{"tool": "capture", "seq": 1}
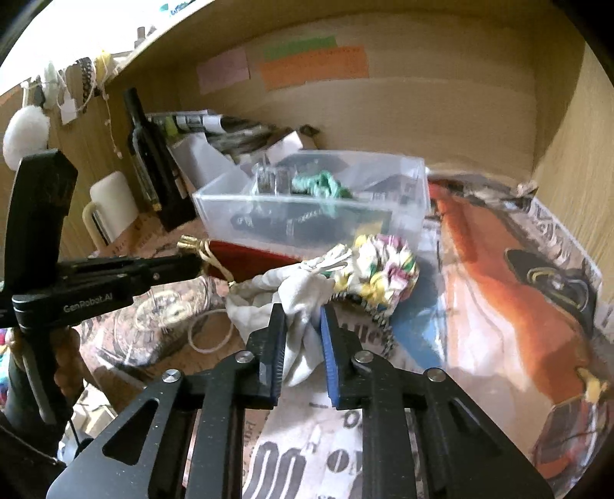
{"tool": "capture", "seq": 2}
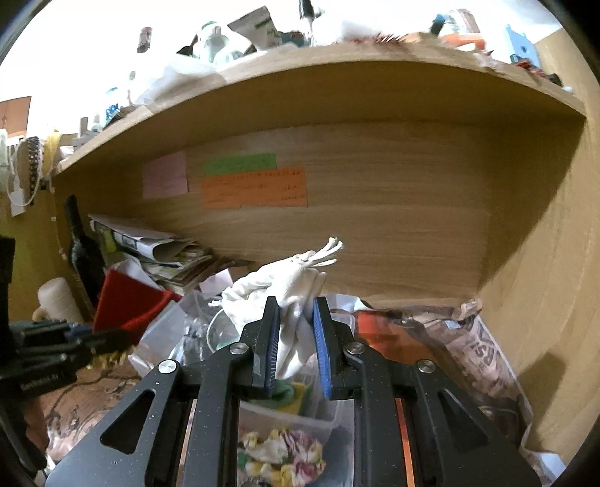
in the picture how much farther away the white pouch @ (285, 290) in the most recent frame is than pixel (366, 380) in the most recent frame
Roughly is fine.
0.06m
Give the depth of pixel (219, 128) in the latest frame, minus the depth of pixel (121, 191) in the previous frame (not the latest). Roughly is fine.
-0.06m
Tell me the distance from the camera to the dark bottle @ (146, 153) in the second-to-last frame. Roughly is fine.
0.32m
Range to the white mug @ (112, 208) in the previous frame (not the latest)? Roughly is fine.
0.33m
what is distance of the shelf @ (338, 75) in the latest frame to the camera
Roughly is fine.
0.13m
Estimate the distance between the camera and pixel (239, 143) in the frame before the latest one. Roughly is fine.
0.37m
